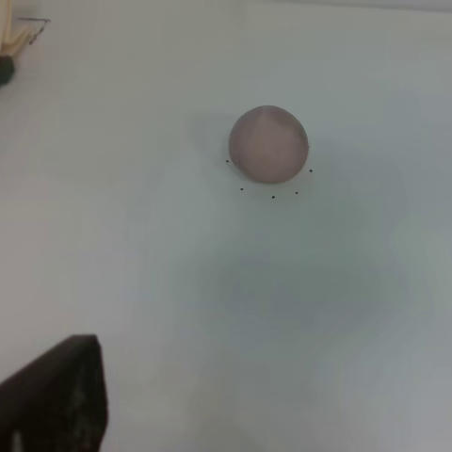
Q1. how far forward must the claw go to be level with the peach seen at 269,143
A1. 34.6 cm

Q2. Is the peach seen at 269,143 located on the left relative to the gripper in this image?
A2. yes

